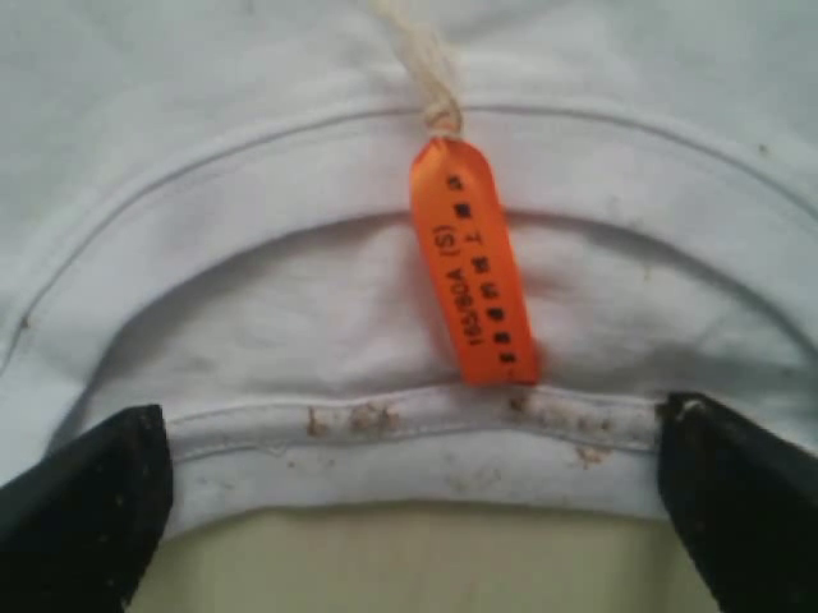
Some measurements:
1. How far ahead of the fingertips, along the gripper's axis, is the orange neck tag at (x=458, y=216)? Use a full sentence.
The orange neck tag at (x=458, y=216) lies ahead of the gripper tips, along the gripper axis, by 5 mm.
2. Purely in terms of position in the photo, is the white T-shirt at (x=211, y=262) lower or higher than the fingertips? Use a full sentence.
The white T-shirt at (x=211, y=262) is higher in the photo.
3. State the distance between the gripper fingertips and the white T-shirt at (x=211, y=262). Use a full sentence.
Right now, the white T-shirt at (x=211, y=262) is 52 mm from the gripper tips.
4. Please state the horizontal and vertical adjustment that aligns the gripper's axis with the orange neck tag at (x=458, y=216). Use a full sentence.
The in-plane displacement from the gripper axis to the orange neck tag at (x=458, y=216) amounts to 7 mm right and 43 mm up.
